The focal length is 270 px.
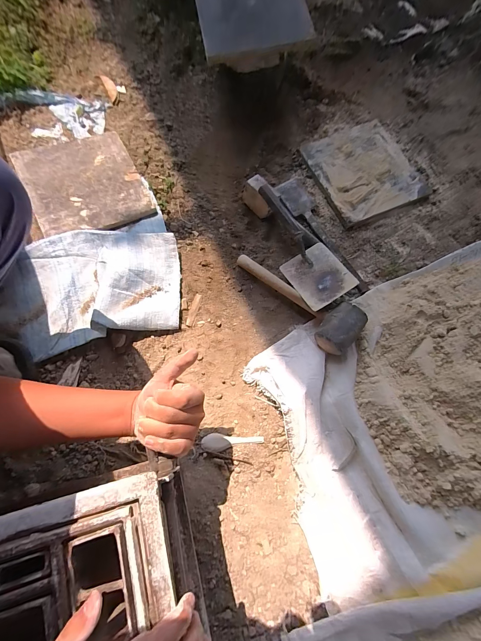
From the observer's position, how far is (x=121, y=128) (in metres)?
0.69

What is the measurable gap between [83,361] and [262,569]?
48.9 cm

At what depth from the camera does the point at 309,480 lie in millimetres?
460

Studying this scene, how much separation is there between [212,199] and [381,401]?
1.892 feet

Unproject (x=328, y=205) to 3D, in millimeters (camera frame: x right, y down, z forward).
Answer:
(214, -279, 646)

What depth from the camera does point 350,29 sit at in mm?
819

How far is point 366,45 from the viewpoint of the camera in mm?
802

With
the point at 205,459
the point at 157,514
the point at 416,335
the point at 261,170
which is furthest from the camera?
the point at 261,170

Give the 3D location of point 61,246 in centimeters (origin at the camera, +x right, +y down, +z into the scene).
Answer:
(-36.4, -15.0, 54.1)

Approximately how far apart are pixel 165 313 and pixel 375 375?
0.44 meters

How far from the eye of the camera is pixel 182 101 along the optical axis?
0.73 meters

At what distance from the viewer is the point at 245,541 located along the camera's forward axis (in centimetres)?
45.6

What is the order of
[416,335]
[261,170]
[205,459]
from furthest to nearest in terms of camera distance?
1. [261,170]
2. [416,335]
3. [205,459]

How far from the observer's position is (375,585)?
429 mm

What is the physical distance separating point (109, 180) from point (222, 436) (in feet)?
2.02

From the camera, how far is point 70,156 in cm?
61.6

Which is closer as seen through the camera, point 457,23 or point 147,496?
point 147,496

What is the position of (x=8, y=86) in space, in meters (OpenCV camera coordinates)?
(-0.552, -0.558, 0.633)

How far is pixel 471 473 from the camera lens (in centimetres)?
45.9

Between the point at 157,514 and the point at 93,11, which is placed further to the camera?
the point at 93,11

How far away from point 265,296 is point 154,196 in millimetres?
360

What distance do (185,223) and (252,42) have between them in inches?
20.15

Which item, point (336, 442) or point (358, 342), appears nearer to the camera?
point (336, 442)
